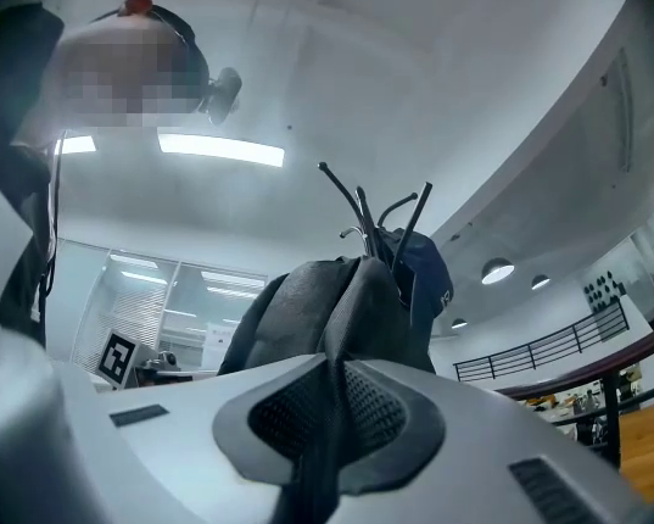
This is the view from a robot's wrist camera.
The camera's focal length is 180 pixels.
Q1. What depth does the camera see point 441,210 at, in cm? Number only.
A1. 123

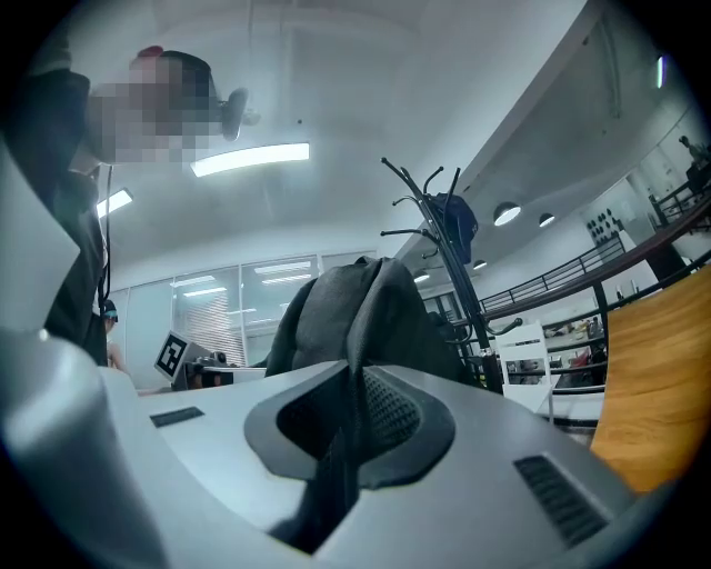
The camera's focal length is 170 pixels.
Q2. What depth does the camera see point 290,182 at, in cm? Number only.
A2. 202

